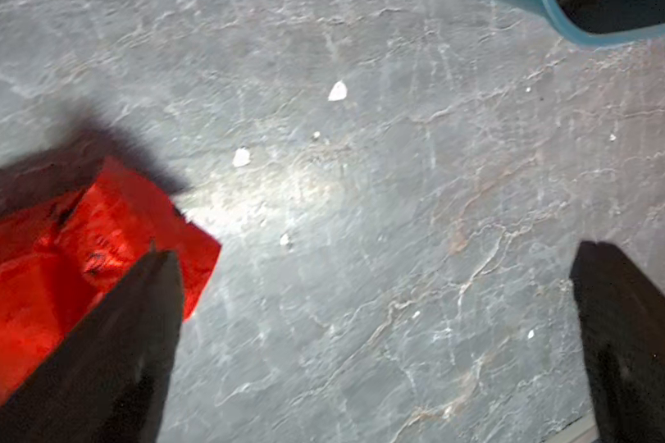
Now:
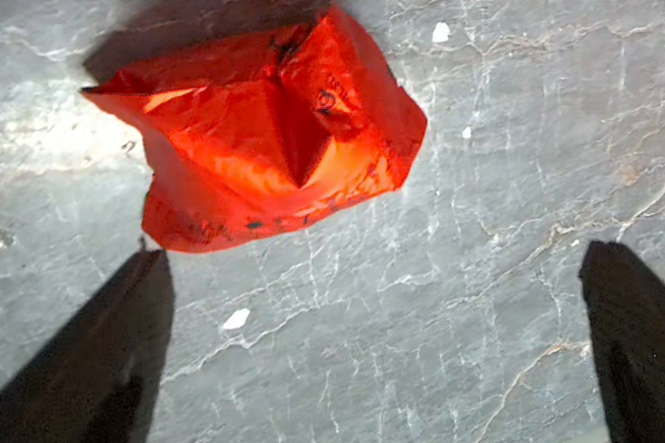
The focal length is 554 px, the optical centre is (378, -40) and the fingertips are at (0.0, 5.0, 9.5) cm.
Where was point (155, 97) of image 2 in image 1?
out of view
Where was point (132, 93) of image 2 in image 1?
out of view
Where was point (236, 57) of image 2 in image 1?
[15, 233]
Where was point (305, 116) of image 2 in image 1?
[76, 277]
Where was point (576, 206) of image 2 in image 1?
[410, 280]
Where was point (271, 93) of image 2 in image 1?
[46, 262]
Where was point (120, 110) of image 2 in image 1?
out of view
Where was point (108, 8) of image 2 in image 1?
out of view
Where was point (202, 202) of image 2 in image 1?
out of view
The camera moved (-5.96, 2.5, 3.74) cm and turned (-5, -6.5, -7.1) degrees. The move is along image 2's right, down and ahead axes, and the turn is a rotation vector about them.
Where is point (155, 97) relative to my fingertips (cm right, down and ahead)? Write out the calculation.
In image 1: out of view, so can't triangulate
Depth ≈ 13.6 cm
Right of the camera ≈ -5.5 cm
Down from the camera ≈ 3.1 cm
From the fingertips = (right, down, depth) − fingertips = (-5.5, 3.1, 13.6) − (0.0, 5.0, 9.5) = (-5.5, -1.9, 4.1) cm
Between the fingers? no
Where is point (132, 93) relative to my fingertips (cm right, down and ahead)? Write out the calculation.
In image 1: out of view, so can't triangulate
Depth ≈ 14.0 cm
Right of the camera ≈ -6.2 cm
Down from the camera ≈ 3.1 cm
From the fingertips = (right, down, depth) − fingertips = (-6.2, 3.1, 14.0) − (0.0, 5.0, 9.5) = (-6.2, -1.9, 4.5) cm
Between the fingers? no
